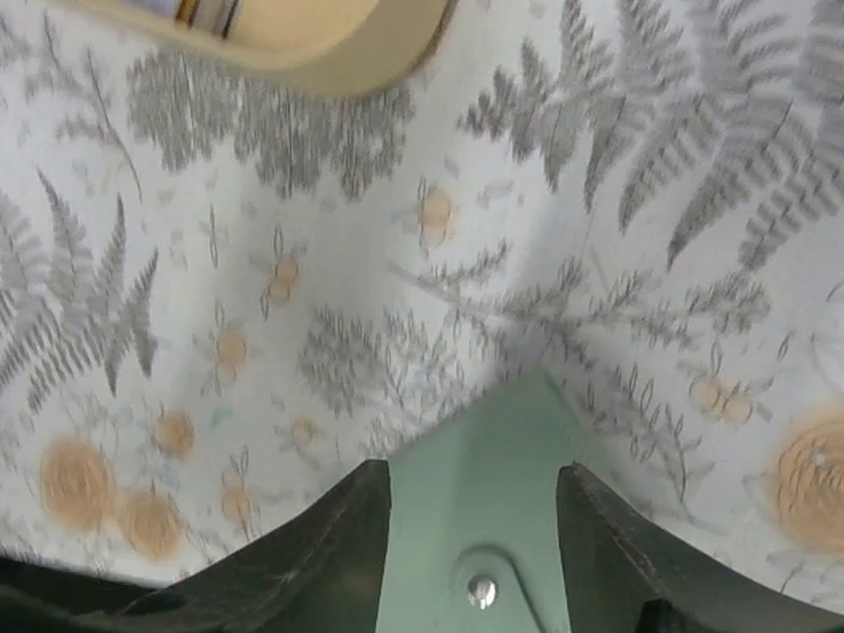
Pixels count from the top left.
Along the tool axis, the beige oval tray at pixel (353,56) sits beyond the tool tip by 12.2 cm.
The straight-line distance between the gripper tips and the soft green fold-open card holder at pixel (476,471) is 7.2 cm.
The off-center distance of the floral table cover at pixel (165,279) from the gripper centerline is 11.9 cm left.
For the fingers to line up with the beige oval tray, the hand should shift 3.5 cm left.
